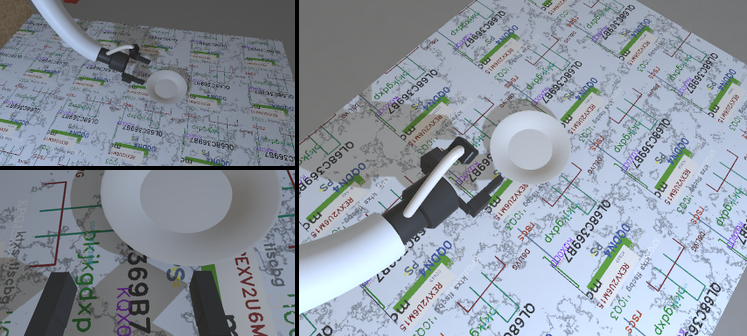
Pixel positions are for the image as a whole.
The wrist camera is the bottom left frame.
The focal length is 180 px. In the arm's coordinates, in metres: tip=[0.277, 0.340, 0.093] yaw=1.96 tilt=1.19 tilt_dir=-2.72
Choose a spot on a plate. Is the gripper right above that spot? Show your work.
Plate: at (191, 212)
Where the gripper would land if lowered straight down: (136, 284)
Offset right in the image ≈ 0.051 m
Offset up in the image ≈ 0.064 m
Image right, in the arm's axes = (cos(yaw), sin(yaw)) = (cos(1.96), sin(1.96)) = (-0.379, 0.925)
Image up, in the arm's axes = (-sin(yaw), cos(yaw)) = (-0.925, -0.379)
Move = offset right · image right + offset up · image up = 0.051 · (-0.379, 0.925) + 0.064 · (-0.925, -0.379) = (-0.079, 0.023) m
Target = tip + move = (0.277, 0.340) + (-0.079, 0.023) = (0.198, 0.363) m
Length of the move = √((-0.079)² + 0.023²) = 0.082 m
Lined up (within 0.02 m)? 0.082 ≥ 0.02, so no
